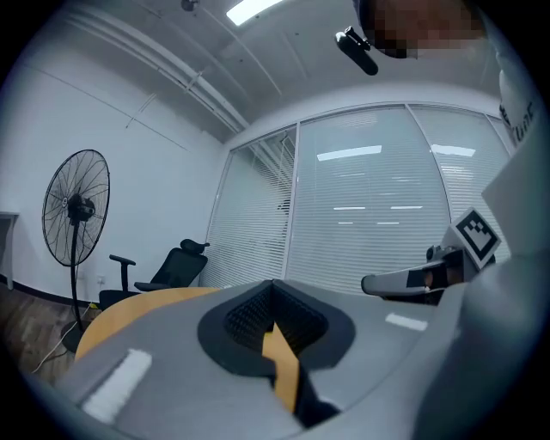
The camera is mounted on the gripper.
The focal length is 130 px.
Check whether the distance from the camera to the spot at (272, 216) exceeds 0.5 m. yes
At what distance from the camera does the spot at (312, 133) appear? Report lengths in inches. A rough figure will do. Its depth is about 44 in.
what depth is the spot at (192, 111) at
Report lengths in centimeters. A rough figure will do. Approximately 144 cm.
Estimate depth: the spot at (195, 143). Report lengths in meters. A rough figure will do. Roughly 1.56 m.
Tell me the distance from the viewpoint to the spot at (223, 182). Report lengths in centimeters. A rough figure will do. It's roughly 170 cm from the lens.
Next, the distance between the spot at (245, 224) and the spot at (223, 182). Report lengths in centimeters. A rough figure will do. Close to 82 cm.
